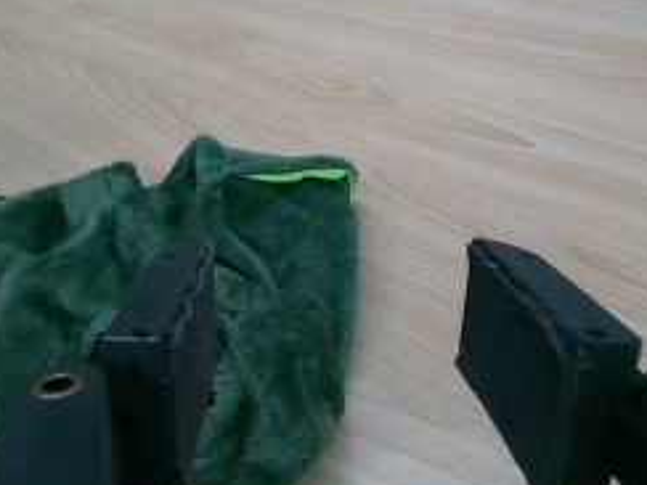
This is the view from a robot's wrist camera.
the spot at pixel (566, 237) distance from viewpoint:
238 millimeters
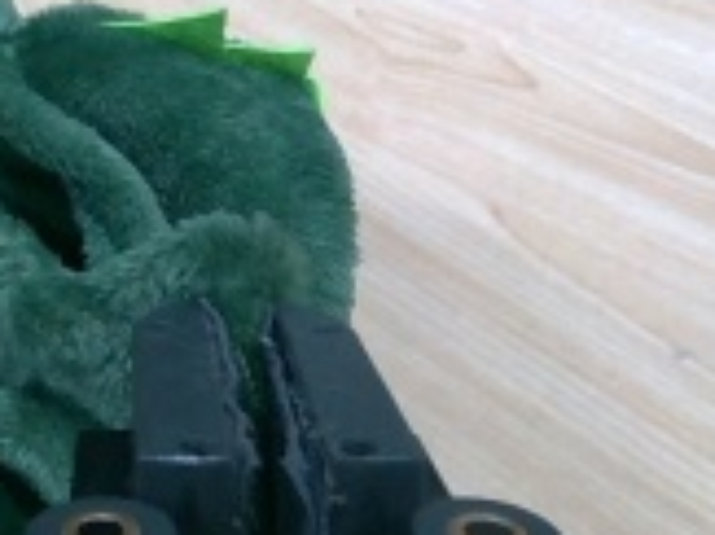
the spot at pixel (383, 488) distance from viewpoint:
78 millimeters
